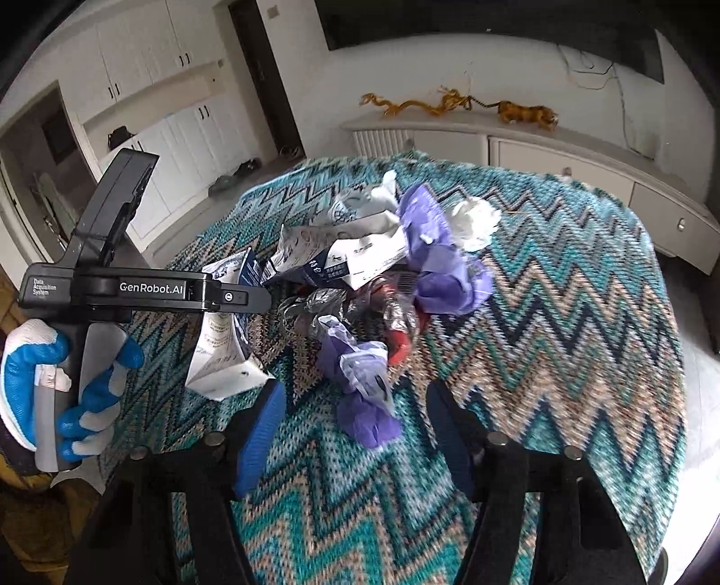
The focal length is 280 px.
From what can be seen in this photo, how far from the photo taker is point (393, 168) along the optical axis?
0.34 metres

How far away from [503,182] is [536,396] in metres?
0.28

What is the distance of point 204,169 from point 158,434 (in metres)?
2.69

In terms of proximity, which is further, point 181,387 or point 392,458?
point 181,387

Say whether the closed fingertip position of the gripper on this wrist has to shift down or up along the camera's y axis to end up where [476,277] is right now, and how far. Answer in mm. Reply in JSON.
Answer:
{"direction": "up", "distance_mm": 58}

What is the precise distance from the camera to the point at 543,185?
26.5cm

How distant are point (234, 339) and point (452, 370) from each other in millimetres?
135

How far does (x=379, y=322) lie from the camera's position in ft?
0.59

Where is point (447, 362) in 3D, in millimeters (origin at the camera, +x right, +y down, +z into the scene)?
(56, 30, 162)

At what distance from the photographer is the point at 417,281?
0.17 meters

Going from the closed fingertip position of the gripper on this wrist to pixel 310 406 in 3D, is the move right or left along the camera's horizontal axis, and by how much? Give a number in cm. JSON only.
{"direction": "left", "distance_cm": 2.8}

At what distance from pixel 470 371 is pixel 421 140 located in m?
1.07

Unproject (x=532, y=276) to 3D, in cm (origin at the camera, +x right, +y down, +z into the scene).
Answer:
(14.3, -3.0, 18.9)

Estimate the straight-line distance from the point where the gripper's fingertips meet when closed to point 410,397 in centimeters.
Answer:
4.1

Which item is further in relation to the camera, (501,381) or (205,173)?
(205,173)

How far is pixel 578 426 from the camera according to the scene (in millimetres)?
111

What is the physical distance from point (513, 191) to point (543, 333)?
0.21 m

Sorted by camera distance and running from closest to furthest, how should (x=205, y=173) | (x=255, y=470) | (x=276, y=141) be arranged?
(x=255, y=470), (x=205, y=173), (x=276, y=141)

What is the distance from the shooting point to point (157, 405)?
0.18m

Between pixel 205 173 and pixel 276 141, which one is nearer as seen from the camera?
pixel 205 173

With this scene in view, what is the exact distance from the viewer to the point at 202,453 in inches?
2.61

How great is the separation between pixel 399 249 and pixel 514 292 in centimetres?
9.8

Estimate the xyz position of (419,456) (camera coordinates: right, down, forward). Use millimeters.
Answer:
(34, 75, 129)

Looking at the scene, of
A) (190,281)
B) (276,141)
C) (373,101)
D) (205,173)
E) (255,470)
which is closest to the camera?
(255,470)

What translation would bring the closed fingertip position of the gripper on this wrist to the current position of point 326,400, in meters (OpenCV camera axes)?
(-0.018, 0.016, 0.032)

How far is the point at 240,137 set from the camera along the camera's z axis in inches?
84.77

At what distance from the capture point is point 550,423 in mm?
119
